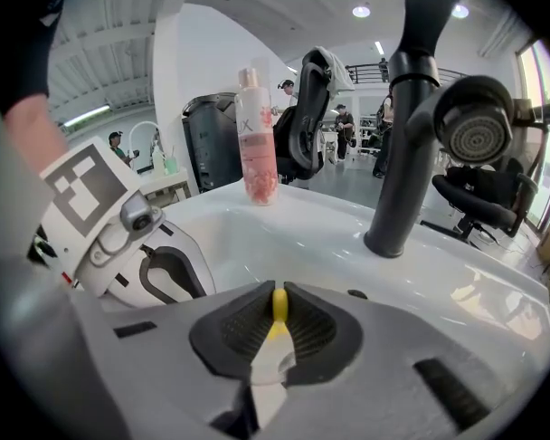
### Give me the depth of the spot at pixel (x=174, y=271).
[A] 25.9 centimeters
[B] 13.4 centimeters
B

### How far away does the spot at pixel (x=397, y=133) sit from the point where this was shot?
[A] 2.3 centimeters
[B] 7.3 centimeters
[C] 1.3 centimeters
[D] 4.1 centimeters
B

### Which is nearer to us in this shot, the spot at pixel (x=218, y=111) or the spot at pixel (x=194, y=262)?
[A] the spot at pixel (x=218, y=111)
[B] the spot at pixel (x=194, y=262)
B

